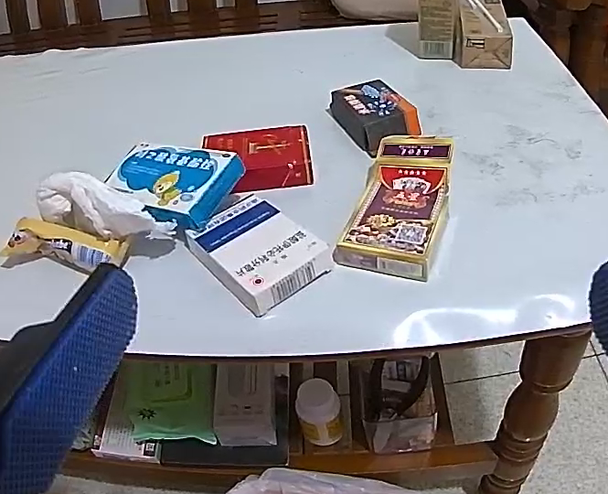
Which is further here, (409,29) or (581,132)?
(409,29)

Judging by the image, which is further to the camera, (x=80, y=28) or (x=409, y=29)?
(x=80, y=28)

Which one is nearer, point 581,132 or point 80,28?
point 581,132

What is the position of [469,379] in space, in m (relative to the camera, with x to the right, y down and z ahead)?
(0.257, 0.221, 0.866)

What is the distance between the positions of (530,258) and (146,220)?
249mm

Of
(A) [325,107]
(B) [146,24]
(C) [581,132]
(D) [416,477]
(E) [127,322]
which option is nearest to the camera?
(E) [127,322]

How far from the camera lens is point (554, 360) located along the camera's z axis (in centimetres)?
44.1

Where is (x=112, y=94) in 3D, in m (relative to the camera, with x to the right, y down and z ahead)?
(-0.214, -0.158, 0.582)

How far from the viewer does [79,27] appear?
4.665 feet

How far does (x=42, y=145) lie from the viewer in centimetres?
51.2

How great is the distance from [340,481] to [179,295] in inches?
11.37

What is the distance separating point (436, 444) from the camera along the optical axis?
61.2 centimetres

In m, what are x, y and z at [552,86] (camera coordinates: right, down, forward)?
(0.247, -0.152, 0.504)

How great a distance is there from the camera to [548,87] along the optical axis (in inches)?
19.88

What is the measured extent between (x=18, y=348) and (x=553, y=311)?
0.31 m

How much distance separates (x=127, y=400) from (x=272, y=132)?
37.4cm

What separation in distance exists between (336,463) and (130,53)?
0.55 meters

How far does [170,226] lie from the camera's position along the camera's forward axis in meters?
0.37

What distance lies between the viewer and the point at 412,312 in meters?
0.33

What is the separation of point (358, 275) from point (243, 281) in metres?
0.07

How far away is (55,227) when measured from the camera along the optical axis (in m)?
0.36

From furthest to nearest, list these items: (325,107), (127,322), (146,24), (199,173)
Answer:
(146,24), (325,107), (199,173), (127,322)

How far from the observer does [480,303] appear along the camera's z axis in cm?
33.0
